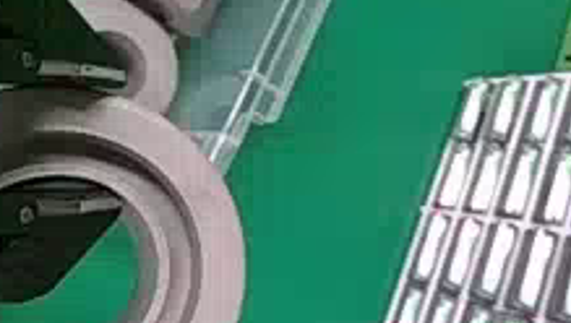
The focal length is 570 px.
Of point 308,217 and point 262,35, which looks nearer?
point 262,35

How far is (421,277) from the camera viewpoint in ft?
1.894

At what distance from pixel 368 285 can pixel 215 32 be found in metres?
0.314

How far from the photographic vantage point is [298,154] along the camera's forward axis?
537 millimetres

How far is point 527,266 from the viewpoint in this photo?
483 millimetres

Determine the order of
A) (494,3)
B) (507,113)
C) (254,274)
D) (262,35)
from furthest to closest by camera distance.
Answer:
1. (494,3)
2. (507,113)
3. (254,274)
4. (262,35)

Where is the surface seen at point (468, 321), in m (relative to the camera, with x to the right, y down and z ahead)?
(0.169, 0.148, 0.509)

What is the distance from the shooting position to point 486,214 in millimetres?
543

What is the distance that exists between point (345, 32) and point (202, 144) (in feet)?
0.857

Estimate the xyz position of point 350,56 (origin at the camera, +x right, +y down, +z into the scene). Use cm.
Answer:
(6.7, -10.7, 56.4)

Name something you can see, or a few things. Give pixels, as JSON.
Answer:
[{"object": "large gray ring", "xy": [204, 261]}]

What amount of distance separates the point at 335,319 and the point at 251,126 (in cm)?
21.3

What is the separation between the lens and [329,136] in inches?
21.87

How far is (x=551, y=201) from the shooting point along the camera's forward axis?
0.491m

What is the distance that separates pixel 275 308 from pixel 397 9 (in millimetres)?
334

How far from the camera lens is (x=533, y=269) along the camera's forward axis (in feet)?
1.563

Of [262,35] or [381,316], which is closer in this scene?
[262,35]

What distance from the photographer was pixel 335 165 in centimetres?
55.9
